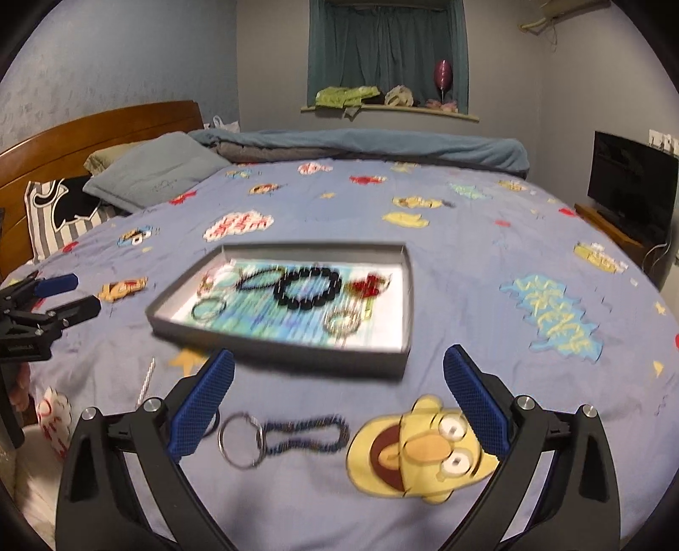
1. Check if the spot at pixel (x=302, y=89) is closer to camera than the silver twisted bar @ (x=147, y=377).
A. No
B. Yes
A.
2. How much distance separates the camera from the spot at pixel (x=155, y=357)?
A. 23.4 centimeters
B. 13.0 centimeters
A.
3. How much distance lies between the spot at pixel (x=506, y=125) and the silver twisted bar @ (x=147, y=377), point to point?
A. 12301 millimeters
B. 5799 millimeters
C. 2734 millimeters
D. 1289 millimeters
C.
